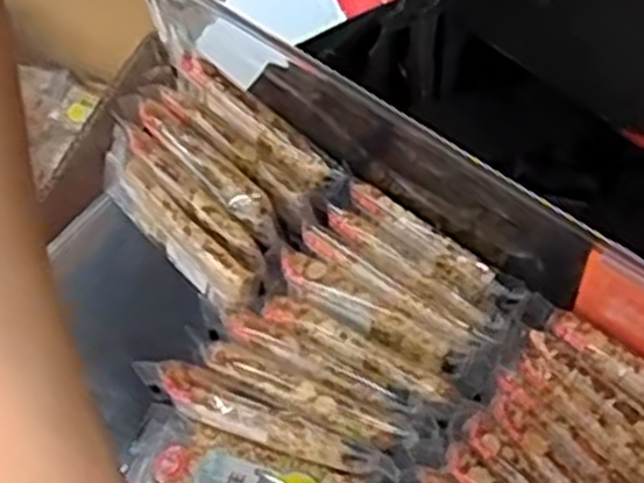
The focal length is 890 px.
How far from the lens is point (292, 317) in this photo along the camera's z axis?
36.6 centimetres

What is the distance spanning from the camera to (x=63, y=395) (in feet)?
0.85

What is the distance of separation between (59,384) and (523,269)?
0.635 feet

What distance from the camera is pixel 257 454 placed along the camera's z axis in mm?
368

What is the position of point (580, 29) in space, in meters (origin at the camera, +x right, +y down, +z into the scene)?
(0.079, -0.065, 0.263)

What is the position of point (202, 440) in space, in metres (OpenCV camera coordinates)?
(-0.048, 0.082, 0.373)

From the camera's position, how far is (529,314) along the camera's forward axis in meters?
0.37

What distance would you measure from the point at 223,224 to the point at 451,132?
10.7cm

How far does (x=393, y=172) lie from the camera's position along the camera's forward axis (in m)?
0.39

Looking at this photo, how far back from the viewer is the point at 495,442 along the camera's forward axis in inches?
13.23

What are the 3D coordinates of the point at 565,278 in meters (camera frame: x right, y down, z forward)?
(0.101, 0.015, 0.357)

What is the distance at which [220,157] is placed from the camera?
0.41 metres

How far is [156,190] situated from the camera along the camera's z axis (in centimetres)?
40.1

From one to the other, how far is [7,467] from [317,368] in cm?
13.7

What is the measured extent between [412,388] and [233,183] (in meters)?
0.12

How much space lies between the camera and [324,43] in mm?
489

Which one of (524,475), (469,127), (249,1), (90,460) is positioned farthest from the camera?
(249,1)

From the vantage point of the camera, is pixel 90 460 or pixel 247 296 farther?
pixel 247 296

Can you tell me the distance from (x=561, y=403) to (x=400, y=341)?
0.07 metres

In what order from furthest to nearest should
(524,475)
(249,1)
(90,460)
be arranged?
(249,1)
(524,475)
(90,460)

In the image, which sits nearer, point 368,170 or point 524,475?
point 524,475

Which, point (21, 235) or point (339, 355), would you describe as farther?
point (339, 355)

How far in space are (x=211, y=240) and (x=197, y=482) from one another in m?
0.10
